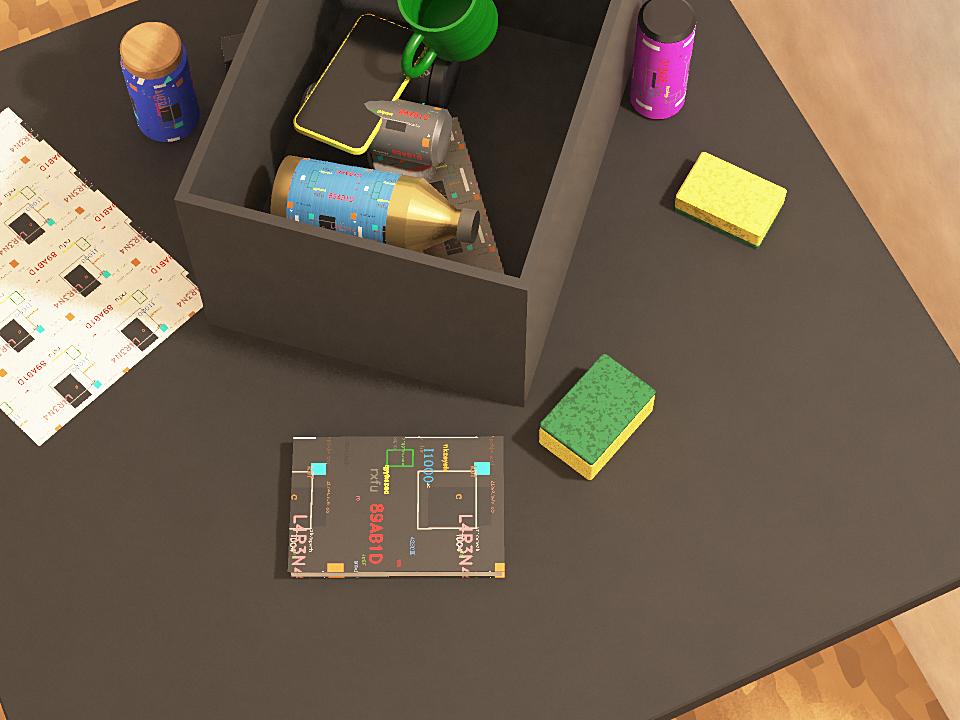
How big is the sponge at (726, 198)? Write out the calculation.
True size: about 9.0 cm
Opposite edges: (685, 179), (773, 220)
Apparent size = sqrt((773 - 685)^2 + (220 - 179)^2) = 97 px
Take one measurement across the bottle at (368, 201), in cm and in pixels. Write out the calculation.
True size: about 18.7 cm
Opposite edges: (275, 178), (478, 229)
Apparent size = sqrt((478 - 275)^2 + (229 - 178)^2) = 209 px
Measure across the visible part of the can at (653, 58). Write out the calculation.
True size: about 5.1 cm
Opposite edges: (634, 56), (689, 62)
Apparent size = sqrt((689 - 634)^2 + (62 - 56)^2) = 55 px
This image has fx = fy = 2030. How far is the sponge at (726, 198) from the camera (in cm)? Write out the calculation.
Depth = focal length * true size / apparent size = 2030 * 9.0 / 97 = 188.4 cm
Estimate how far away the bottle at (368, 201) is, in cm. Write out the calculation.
Depth = focal length * true size / apparent size = 2030 * 18.7 / 209 = 181.6 cm
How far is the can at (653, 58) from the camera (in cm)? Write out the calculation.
Depth = focal length * true size / apparent size = 2030 * 5.1 / 55 = 188.2 cm
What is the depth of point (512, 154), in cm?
192.6
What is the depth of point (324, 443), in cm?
177.9
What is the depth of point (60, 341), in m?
1.843
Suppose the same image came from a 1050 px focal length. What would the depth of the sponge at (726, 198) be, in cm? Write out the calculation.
Depth = focal length * true size / apparent size = 1050 * 9.0 / 97 = 97.4 cm
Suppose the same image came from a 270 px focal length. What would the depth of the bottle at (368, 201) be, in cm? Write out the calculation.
Depth = focal length * true size / apparent size = 270 * 18.7 / 209 = 24.2 cm
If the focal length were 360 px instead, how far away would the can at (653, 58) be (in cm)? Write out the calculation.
Depth = focal length * true size / apparent size = 360 * 5.1 / 55 = 33.4 cm
